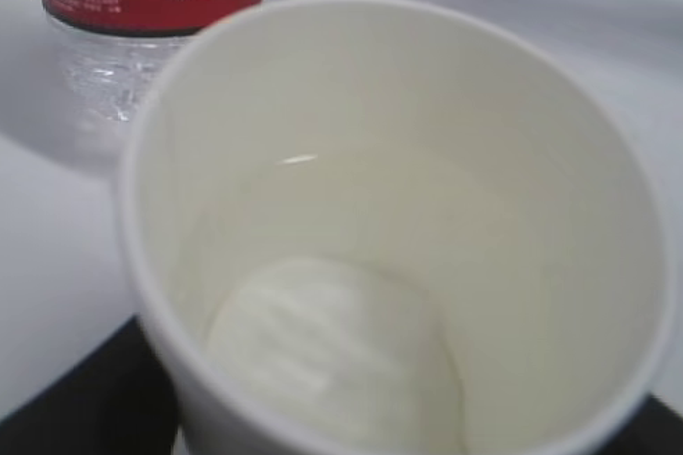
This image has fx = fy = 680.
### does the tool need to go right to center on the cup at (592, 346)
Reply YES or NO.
YES.

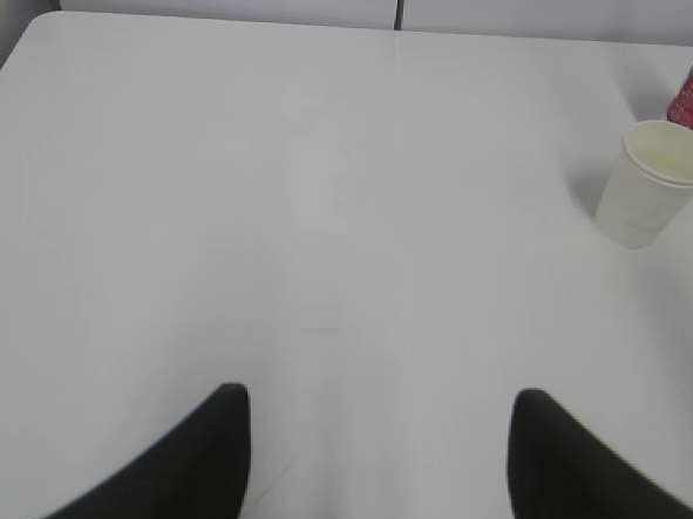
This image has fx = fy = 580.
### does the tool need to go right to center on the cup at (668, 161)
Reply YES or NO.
YES.

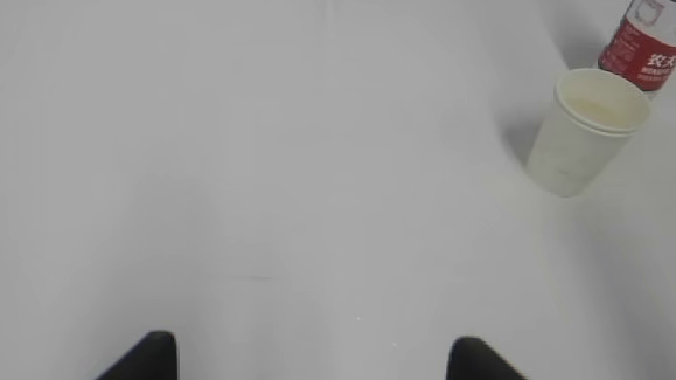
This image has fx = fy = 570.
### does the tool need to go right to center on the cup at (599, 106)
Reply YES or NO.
YES.

